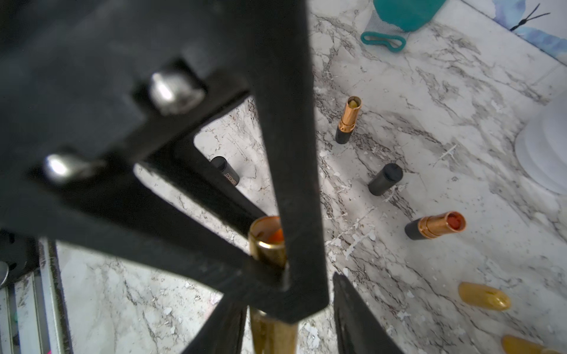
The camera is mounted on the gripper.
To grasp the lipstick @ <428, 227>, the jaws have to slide right.
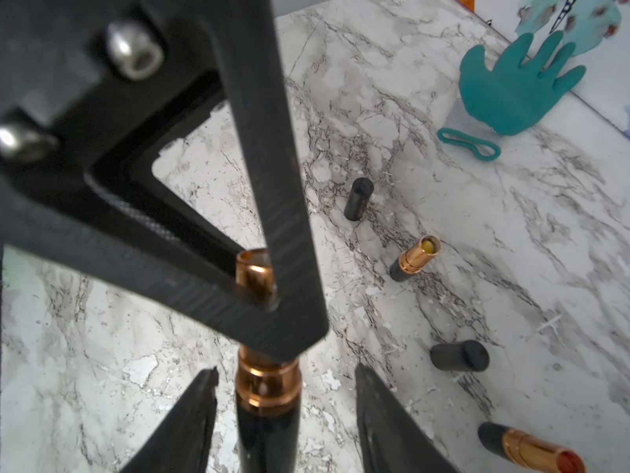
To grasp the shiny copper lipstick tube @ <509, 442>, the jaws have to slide right.
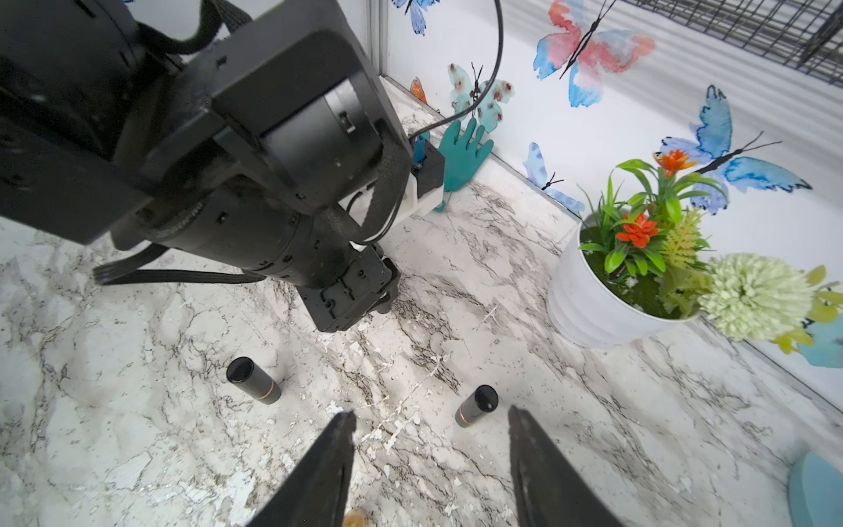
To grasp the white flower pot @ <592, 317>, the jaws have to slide right.
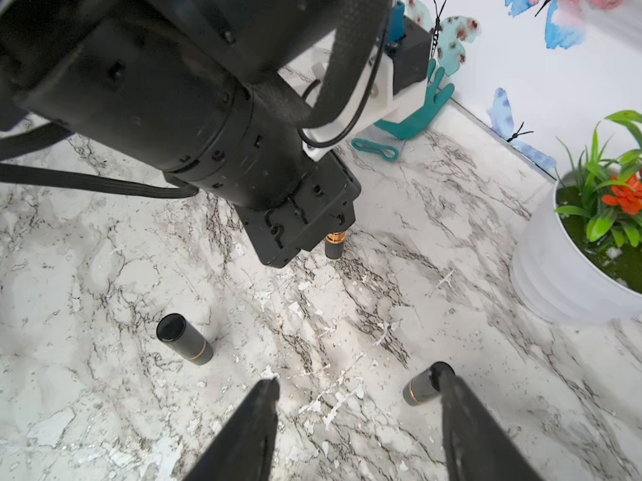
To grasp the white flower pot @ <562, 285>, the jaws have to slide right.
